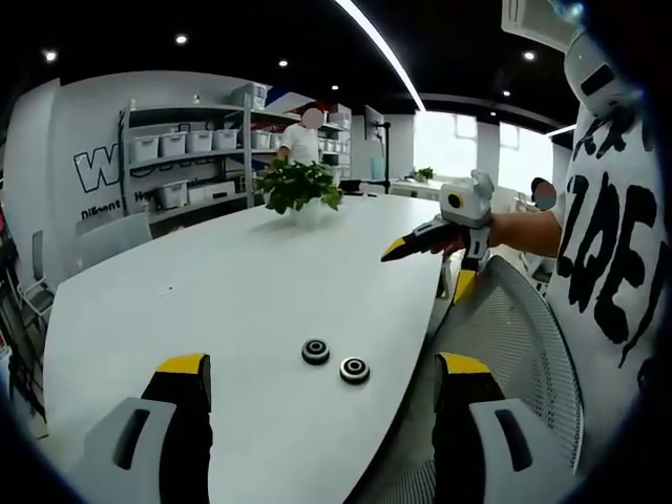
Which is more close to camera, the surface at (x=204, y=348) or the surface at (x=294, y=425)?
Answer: the surface at (x=294, y=425)
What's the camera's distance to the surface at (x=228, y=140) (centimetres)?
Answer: About 204.1 cm.
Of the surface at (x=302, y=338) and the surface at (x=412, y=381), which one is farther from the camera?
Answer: The more distant is the surface at (x=302, y=338).
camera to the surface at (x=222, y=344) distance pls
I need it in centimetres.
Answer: The camera is 33.7 cm from the surface at (x=222, y=344).
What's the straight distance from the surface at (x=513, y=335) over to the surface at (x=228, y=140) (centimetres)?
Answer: Approximately 268.7 cm.
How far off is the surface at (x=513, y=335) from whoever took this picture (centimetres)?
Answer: Depth: 18.0 cm.
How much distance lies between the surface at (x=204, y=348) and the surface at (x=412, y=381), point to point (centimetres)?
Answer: Best guess: 35.7 cm.
